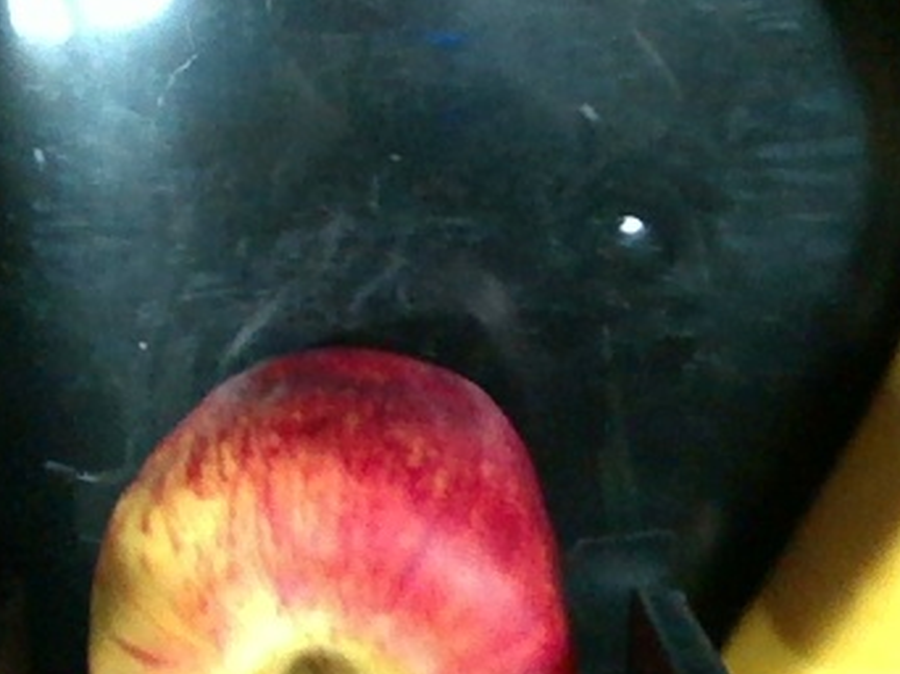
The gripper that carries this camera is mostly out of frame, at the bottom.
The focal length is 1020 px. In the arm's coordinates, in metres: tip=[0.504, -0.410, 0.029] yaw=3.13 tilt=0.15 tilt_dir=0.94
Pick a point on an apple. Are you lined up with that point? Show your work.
Apple: pixel (332, 614)
Going straight down, the gripper lands at: (328, 644)
Error right in the picture ≈ 0.007 m
Error up in the picture ≈ 0.027 m
Picture right, in the arm's axes = (cos(yaw), sin(yaw)) = (cos(3.13), sin(3.13)) = (-1.000, 0.012)
Picture up, in the arm's axes = (-sin(yaw), cos(yaw)) = (-0.012, -1.000)
Move = error right · picture right + error up · picture up = 0.007 · (-1.000, 0.012) + 0.027 · (-0.012, -1.000) = (-0.007, -0.027) m
Target = tip + move = (0.504, -0.410) + (-0.007, -0.027) = (0.497, -0.437) m
Distance to move = √((-0.007)² + (-0.027)²) = 0.028 m
Lined up (within 0.02 m)? 0.028 ≥ 0.02, so no
